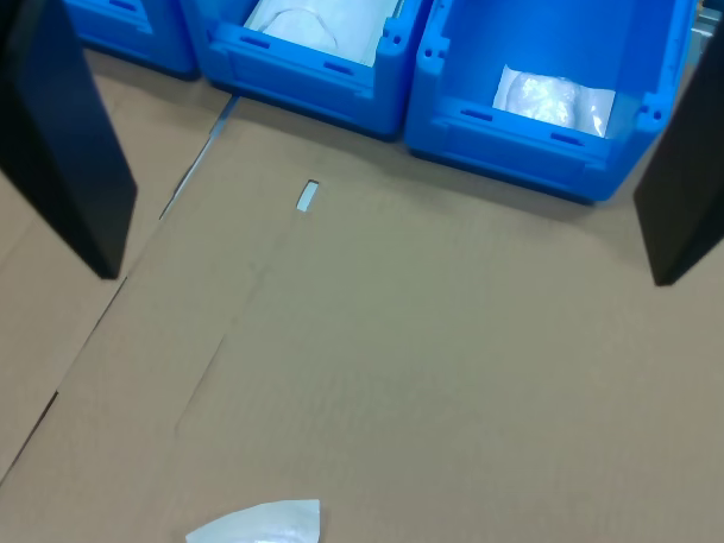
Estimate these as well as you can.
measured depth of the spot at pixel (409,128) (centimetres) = 50.0
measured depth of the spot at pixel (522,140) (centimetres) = 47.7
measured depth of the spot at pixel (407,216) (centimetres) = 50.8
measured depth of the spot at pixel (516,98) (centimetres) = 53.1
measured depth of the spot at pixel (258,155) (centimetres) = 52.5
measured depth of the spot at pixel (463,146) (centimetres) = 49.9
